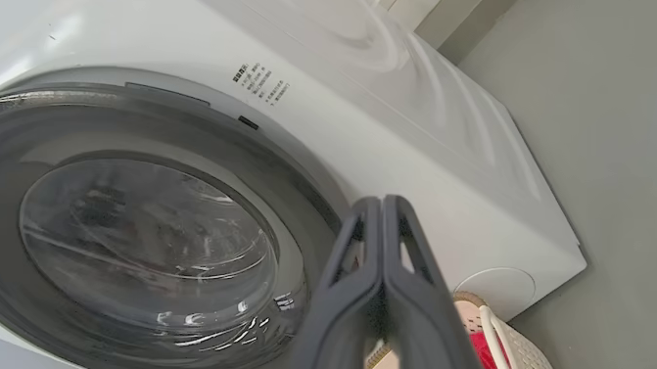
Looking at this photo, what's the depth of point (568, 50)? Write numbers in words. -> Eighty-one centimetres
So how far away from us is point (238, 181) in this picture? Write numbers in words. -> Forty-six centimetres
Estimate the distance from the camera to point (223, 102). Write numbers in words. -> Forty-four centimetres
Which is more close to camera, point (243, 37) or point (539, 311)? -> Point (243, 37)
What depth does the camera see point (177, 291) at? Write numbers in words. -> Sixty-seven centimetres
